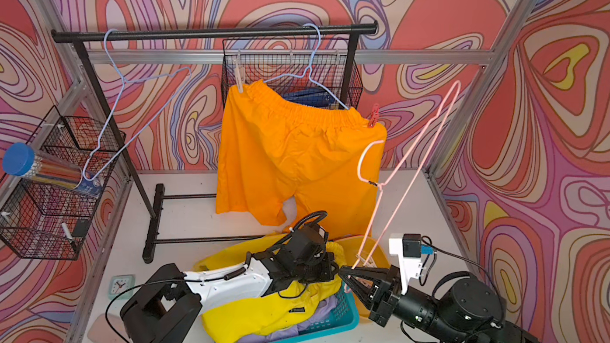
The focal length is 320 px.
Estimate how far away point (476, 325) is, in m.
0.438
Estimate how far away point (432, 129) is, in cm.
113.4
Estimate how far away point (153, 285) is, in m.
0.489
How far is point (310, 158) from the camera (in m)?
0.817
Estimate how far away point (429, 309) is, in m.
0.497
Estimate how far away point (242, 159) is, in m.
0.933
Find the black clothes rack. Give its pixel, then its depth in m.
(157, 239), 1.043 m
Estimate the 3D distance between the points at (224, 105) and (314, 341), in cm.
62.2
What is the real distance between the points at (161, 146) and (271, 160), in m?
0.539
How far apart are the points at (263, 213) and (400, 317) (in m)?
0.625
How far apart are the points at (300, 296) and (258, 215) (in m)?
0.383
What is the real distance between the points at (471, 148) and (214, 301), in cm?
97.6
